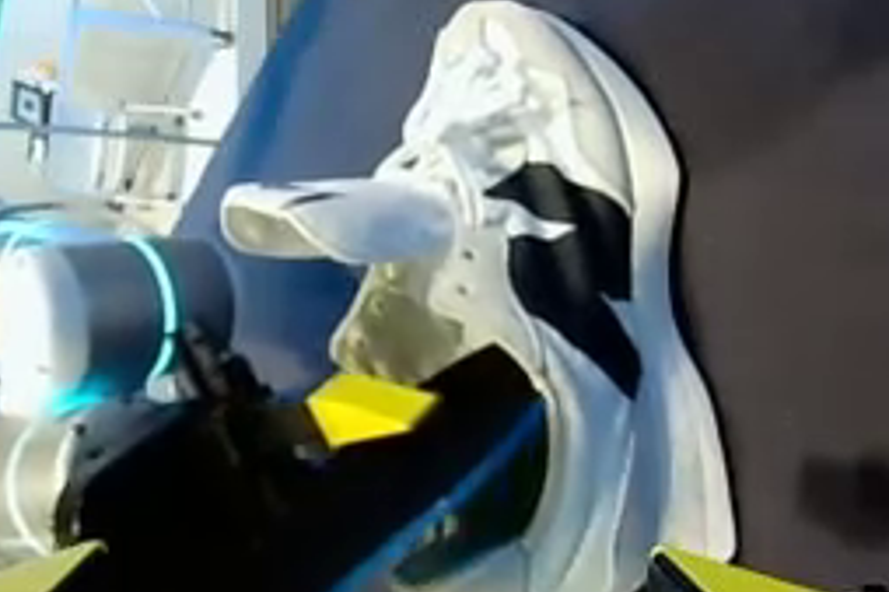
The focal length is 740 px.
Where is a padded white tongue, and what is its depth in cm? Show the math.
Location: (362, 225)
Endpoints: (222, 222), (453, 222)
Apparent size = 453 - 222 = 231 px
Real size ≈ 8.2 cm
Distance from the camera = focal length · real size / apparent size = 740 · 8.2 / 231 = 26.3 cm
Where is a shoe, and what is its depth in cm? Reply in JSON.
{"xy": [516, 225], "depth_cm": 27.1}
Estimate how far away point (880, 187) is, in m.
0.205
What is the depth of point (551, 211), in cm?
27.7
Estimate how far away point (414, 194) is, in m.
0.266
